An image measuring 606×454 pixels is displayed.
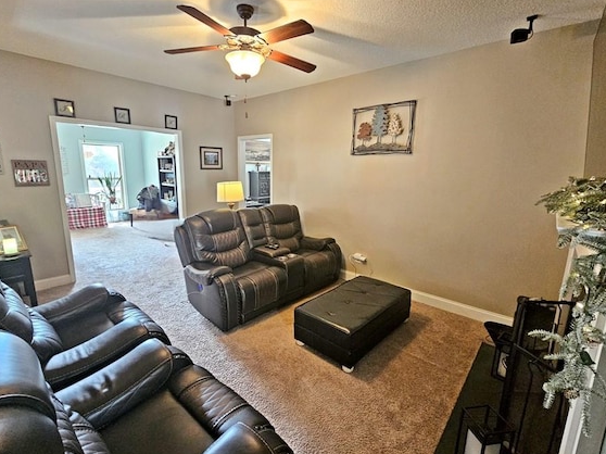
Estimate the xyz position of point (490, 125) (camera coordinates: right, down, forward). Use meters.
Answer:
(1.74, -0.95, 2.76)

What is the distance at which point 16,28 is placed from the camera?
8.06 ft

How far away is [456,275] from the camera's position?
314 cm

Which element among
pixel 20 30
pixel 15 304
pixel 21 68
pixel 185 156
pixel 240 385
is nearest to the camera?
pixel 15 304

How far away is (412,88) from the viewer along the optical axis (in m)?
3.19

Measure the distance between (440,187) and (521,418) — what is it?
2.19 meters

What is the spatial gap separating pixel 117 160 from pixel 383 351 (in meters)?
9.06

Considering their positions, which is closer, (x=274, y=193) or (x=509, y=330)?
(x=509, y=330)

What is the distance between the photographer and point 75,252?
4.98m

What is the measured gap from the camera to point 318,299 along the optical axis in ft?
8.69

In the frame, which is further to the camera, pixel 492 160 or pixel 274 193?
pixel 274 193

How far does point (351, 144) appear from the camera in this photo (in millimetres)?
3739

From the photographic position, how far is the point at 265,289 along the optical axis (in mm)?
2926

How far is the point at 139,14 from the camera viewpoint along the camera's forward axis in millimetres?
2212

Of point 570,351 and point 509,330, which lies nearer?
point 570,351

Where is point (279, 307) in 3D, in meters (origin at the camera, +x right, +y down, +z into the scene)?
(-0.26, 0.88, 3.20)

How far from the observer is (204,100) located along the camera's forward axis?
187 inches

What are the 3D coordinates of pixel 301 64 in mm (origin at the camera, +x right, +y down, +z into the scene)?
(-17, -1341, 2405)

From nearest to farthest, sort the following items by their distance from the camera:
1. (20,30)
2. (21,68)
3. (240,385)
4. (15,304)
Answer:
(15,304) → (240,385) → (20,30) → (21,68)

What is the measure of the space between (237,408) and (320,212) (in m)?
3.22

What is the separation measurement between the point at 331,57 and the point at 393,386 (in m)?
3.09

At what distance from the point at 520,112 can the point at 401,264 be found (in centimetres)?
188

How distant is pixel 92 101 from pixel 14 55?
2.48 ft
